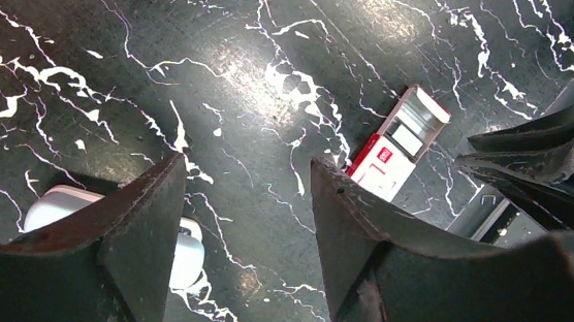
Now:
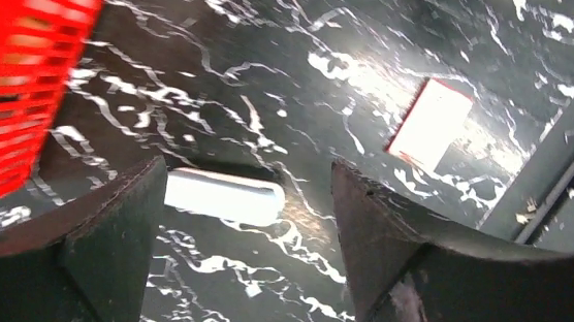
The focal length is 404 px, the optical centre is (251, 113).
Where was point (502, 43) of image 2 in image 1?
[459, 97]
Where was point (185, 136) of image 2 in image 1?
[75, 141]
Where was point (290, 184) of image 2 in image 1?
[211, 223]
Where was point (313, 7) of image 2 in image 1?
[281, 5]
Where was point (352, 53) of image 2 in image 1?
[315, 74]
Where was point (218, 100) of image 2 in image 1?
[132, 99]
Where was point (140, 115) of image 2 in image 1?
[6, 98]
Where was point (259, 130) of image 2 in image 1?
[183, 149]
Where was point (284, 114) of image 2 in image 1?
[219, 133]
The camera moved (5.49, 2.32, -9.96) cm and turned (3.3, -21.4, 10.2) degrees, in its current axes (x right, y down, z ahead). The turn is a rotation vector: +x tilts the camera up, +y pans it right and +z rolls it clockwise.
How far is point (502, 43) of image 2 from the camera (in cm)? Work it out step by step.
Same point in image 1: (459, 97)
Lens distortion: small
Corrected for the turn = (459, 97) rotated by (-3.3, 21.4, -10.2) degrees = (700, 54)
Disparity in x = 700 - 502 = 198 px
Pixels from centre = 700 - 251 = 449 px
Depth = (focal length · move right - pixels from centre · move ahead) / disparity = (404 · 5.49 - 449 · (-9.96)) / 198 = (2217.96 - (-4472.04)) / 198 = 6690 / 198 = 33.8 cm
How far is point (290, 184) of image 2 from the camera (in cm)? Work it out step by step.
Same point in image 1: (211, 223)
Lens distortion: small
Corrected for the turn = (211, 223) rotated by (-3.3, 21.4, -10.2) degrees = (389, 246)
Disparity in x = 389 - 290 = 99 px
Pixels from centre = 389 - 251 = 138 px
Depth = (focal length · move right - pixels from centre · move ahead) / disparity = (404 · 5.49 - 138 · (-9.96)) / 99 = (2217.96 - (-1374.48)) / 99 = 3592.44 / 99 = 36.3 cm
